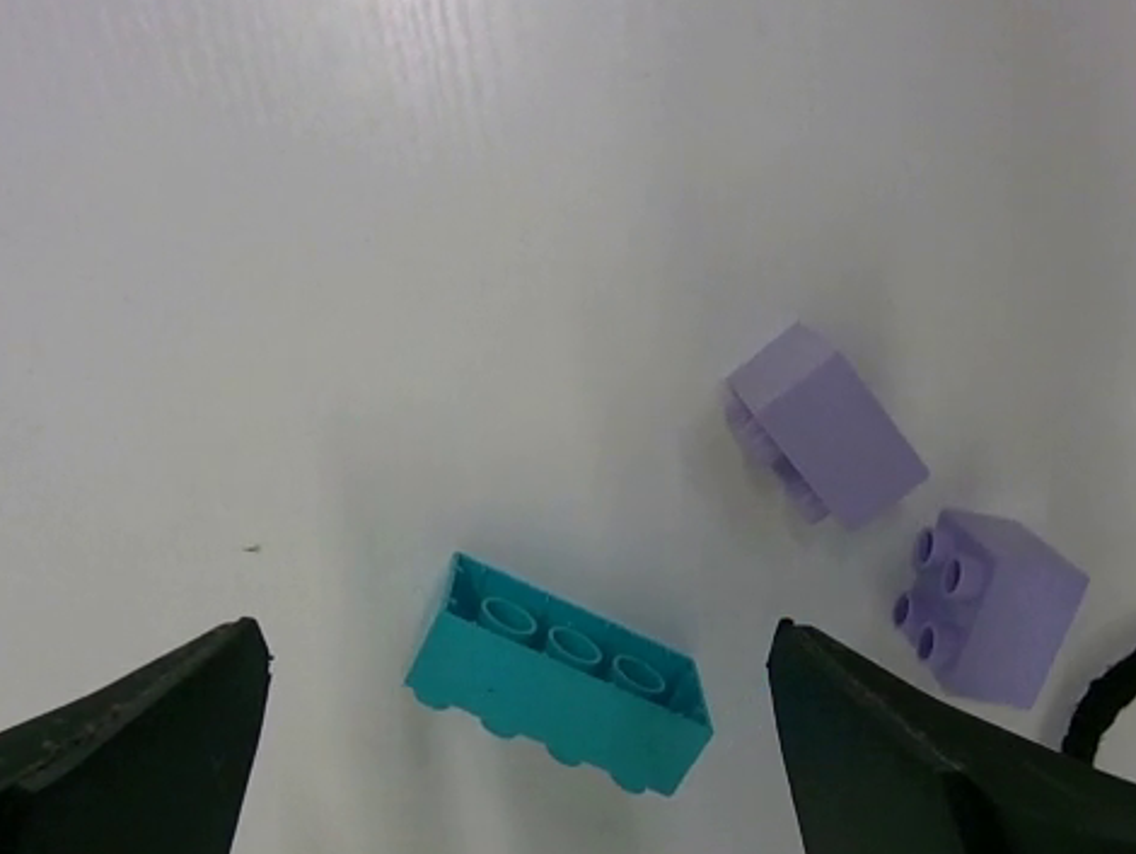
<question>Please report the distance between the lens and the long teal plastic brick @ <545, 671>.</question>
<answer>about 19.3 cm</answer>
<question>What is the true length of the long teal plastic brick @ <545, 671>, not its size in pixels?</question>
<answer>about 6.2 cm</answer>
